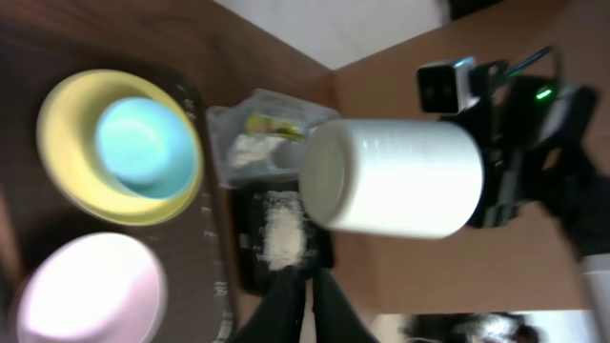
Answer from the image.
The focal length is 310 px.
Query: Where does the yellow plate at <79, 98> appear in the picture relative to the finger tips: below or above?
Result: above
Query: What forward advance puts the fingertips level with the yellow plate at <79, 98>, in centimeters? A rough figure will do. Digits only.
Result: 26
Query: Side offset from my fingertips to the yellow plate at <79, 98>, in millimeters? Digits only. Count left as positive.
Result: 245
